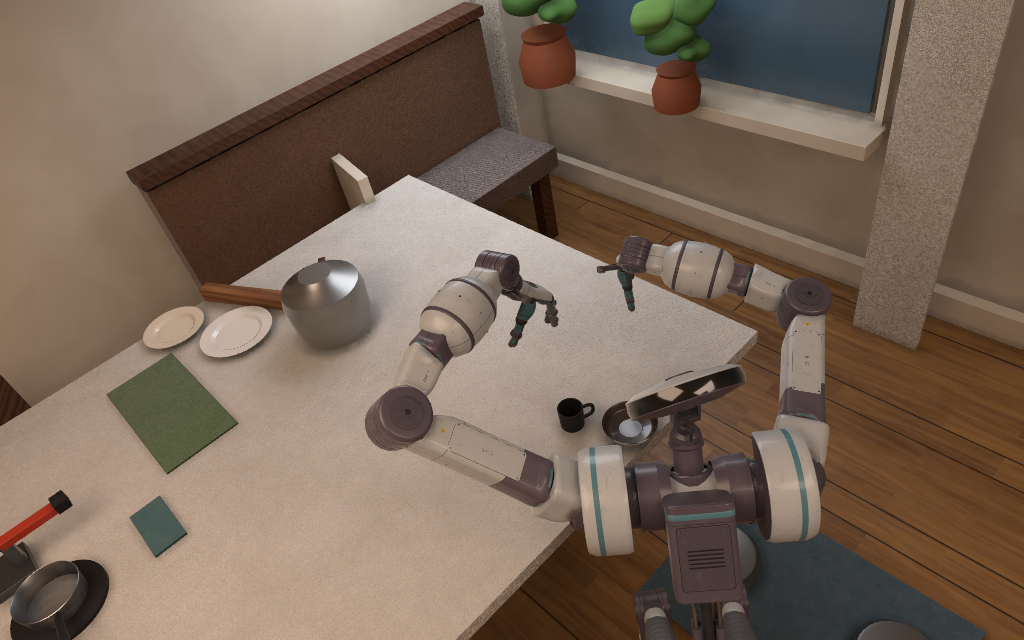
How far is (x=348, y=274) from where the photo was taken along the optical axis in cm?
253.6

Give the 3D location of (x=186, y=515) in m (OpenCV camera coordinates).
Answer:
(-0.968, 0.581, 2.146)

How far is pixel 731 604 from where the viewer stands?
191.3 cm

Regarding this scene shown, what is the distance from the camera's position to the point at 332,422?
2322 millimetres

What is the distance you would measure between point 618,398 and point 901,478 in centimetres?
129.2

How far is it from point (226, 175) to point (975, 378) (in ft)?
10.647

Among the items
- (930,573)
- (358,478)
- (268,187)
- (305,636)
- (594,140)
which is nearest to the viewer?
(305,636)

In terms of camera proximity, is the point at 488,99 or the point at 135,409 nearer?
the point at 135,409

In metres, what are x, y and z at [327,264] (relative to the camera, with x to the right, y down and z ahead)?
(-0.650, -0.196, 2.542)

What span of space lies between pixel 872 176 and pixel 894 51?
2.527 feet

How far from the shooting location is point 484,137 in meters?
4.010

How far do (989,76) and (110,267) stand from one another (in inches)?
133.76

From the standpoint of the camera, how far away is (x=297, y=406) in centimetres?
240.3

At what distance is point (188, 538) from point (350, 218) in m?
1.587

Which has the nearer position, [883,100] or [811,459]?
[811,459]

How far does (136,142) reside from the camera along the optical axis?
2978 mm

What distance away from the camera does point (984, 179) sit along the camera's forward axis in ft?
9.395

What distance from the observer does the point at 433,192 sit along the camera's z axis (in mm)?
3263

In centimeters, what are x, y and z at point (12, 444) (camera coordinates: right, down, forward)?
(-173.7, 43.3, 250.8)

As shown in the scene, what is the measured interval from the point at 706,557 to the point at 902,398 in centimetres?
194.8

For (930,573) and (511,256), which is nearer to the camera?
(511,256)

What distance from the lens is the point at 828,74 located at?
2789 millimetres

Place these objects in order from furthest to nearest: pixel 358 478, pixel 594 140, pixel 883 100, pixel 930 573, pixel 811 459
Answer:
pixel 594 140
pixel 883 100
pixel 930 573
pixel 358 478
pixel 811 459
